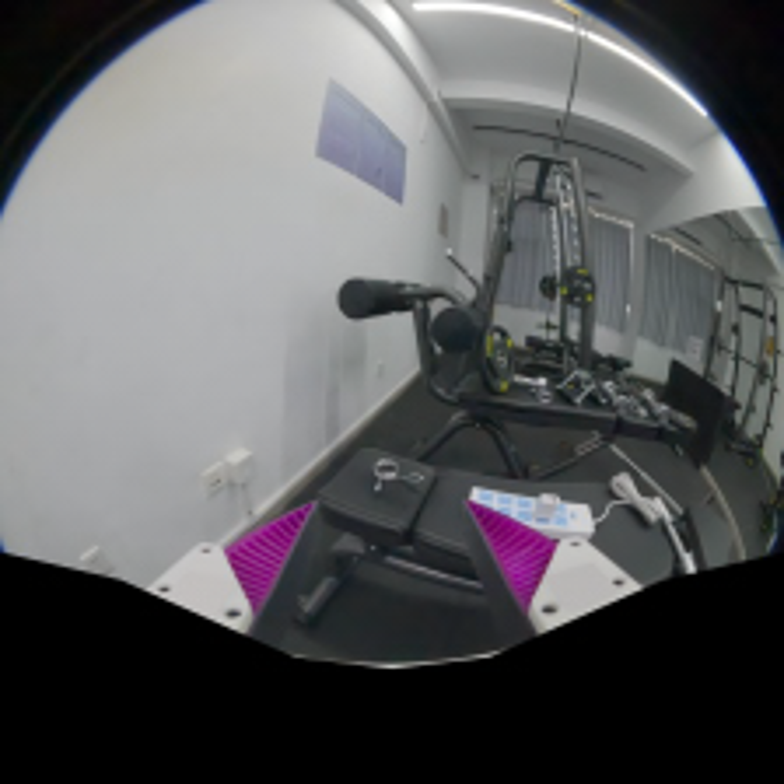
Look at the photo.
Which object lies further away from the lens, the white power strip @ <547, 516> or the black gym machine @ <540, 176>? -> black gym machine
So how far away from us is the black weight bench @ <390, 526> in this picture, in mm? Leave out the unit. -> 592
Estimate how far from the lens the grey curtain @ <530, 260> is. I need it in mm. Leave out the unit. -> 3966
